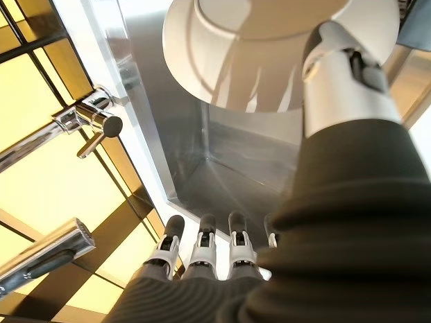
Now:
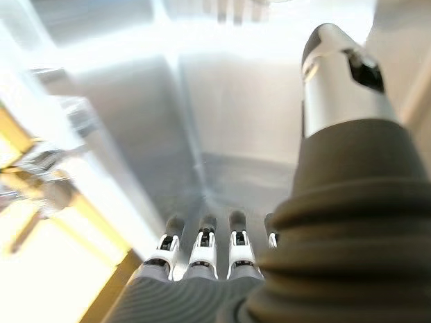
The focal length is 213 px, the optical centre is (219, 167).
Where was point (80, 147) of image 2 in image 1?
[124, 98]
